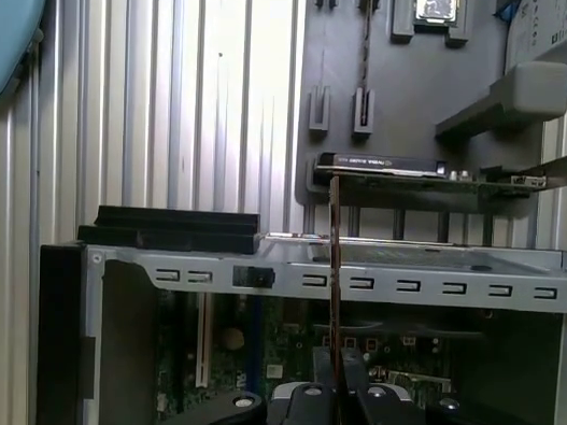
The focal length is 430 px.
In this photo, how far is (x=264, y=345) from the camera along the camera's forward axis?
0.357 meters

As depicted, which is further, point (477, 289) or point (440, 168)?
point (440, 168)

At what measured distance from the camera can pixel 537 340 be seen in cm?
23.0

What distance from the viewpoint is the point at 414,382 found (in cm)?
34.9

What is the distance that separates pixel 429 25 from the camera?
1.141ft

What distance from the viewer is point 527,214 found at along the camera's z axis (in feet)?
1.186

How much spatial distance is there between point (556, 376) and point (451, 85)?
241mm

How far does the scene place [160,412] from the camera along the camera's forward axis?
0.358m

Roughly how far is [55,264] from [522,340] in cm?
26.0

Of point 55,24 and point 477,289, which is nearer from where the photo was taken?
point 477,289

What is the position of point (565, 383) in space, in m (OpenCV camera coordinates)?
(0.147, 0.089, 0.209)

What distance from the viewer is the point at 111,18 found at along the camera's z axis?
0.371 m

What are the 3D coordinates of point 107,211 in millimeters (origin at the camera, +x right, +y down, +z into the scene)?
(-97, 0, 238)

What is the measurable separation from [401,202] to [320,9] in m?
0.176

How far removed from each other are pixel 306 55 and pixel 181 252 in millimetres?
224

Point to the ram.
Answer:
(332,268)

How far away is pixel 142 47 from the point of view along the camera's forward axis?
37.0 centimetres

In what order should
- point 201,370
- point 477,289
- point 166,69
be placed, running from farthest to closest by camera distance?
point 166,69 → point 201,370 → point 477,289
